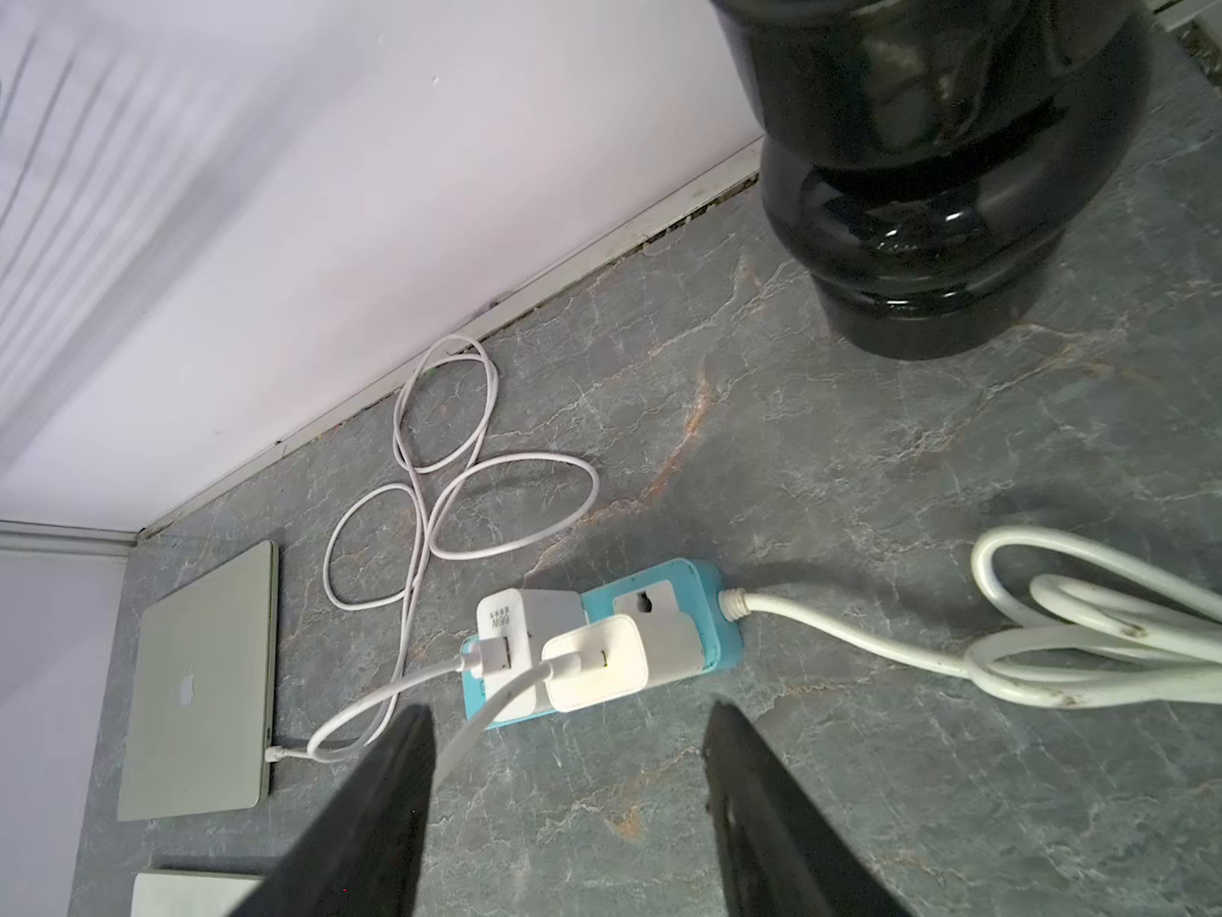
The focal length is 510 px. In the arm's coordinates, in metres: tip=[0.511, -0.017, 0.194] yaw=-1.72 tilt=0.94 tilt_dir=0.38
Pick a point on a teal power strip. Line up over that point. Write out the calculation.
Teal power strip: pixel (695, 578)
Going straight down, the gripper lands at: (787, 674)
Gap right in the image ≈ -0.028 m
Gap up in the image ≈ 0.038 m
Image right, in the arm's axes = (cos(yaw), sin(yaw)) = (cos(-1.72), sin(-1.72)) = (-0.149, -0.989)
Image up, in the arm's axes = (-sin(yaw), cos(yaw)) = (0.989, -0.149)
Move = gap right × image right + gap up × image up = -0.028 × (-0.149, -0.989) + 0.038 × (0.989, -0.149) = (0.042, 0.022) m
Goal = tip + move = (0.511, -0.017) + (0.042, 0.022) = (0.553, 0.005) m
Length of the move = √(0.042² + 0.022²) = 0.047 m
Already lined up (within 0.02 m)? 0.047 ≥ 0.02, so no
